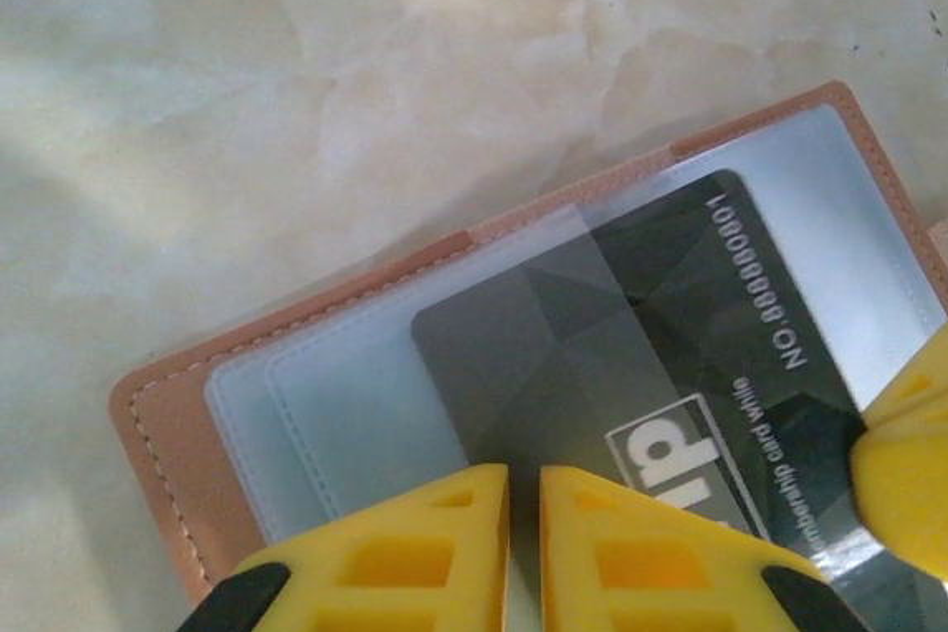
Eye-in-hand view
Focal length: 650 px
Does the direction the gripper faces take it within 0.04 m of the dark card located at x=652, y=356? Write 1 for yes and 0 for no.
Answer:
1
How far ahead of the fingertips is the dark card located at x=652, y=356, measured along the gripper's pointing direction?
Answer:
about 0.9 cm
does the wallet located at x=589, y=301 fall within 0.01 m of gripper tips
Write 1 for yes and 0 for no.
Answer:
0
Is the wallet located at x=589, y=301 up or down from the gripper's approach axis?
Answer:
up
